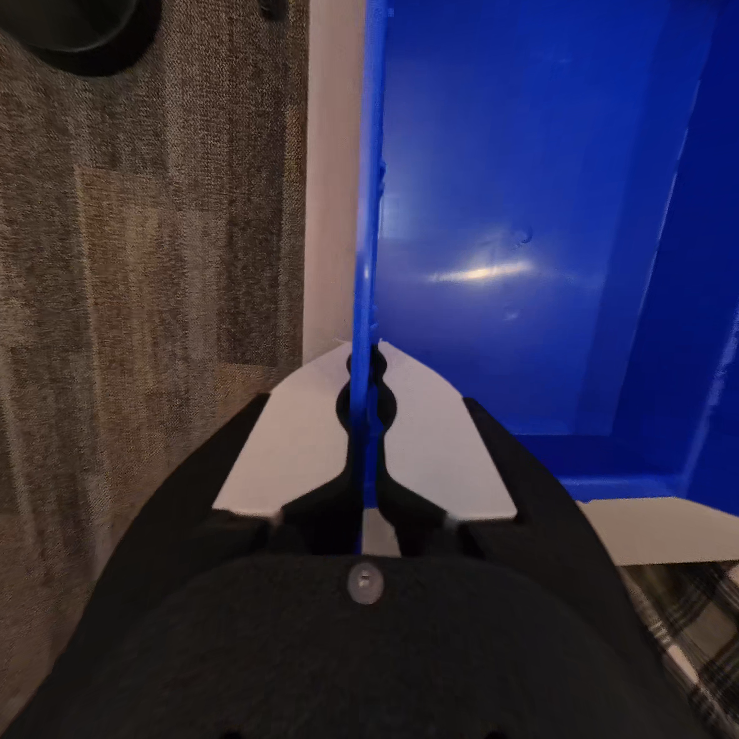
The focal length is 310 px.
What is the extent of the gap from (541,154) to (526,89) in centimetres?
3.2

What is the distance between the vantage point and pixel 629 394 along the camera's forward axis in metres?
0.21

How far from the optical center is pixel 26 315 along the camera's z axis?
2.730 feet

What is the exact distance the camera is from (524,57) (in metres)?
0.16

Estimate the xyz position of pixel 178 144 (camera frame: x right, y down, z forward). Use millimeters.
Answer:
(-480, -565, 777)

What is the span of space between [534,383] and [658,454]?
82 millimetres

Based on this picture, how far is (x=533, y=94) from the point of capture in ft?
0.55

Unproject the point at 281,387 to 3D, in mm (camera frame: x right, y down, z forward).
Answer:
(-28, 6, 98)

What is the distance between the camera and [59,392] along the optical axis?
889 millimetres

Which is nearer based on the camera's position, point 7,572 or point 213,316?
point 213,316

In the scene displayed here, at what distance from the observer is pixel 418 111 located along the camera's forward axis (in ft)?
0.54

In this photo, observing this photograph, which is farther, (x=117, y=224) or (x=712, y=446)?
(x=117, y=224)

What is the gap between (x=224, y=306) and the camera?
0.88 metres

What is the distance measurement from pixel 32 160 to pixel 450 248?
3.697 feet

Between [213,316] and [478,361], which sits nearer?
[478,361]

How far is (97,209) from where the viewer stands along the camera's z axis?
793mm

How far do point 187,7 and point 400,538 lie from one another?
1.16m

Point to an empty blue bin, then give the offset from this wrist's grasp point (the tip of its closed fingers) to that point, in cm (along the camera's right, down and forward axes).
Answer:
(520, 200), offset (8.8, -8.8, 3.6)
